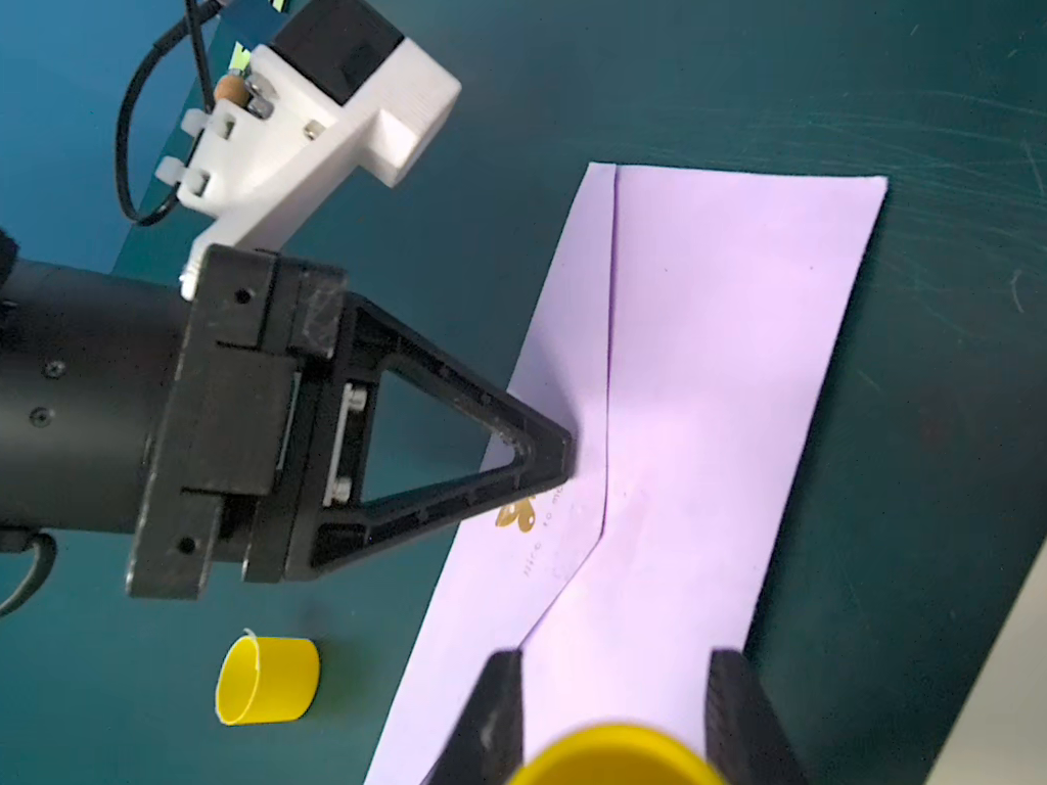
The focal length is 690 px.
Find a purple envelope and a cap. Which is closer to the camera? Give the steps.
Purple envelope: at (727, 368), depth ≈ 19.8 cm
Cap: at (267, 681), depth ≈ 24.4 cm
Compare the depths: 19.8 < 24.4
Answer: purple envelope
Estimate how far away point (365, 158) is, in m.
0.195
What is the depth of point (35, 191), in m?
0.561
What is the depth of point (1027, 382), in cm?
15.2
